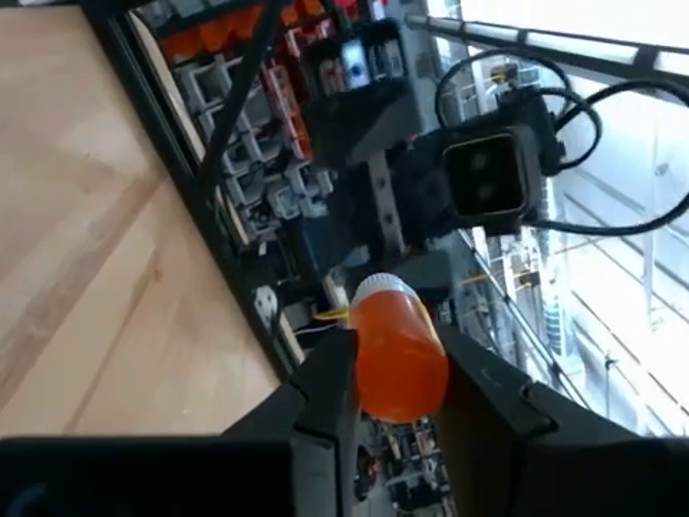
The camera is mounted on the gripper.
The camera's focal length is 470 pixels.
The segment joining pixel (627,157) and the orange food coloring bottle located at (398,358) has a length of 387.6 cm.
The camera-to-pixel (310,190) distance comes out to 224.4 cm.
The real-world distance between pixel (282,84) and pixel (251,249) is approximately 164.2 cm.
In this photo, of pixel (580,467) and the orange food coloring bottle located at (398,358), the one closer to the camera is pixel (580,467).
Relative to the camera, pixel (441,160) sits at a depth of 26.1 cm.
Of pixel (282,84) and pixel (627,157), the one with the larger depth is pixel (627,157).
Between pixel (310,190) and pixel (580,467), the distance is 223.3 cm.
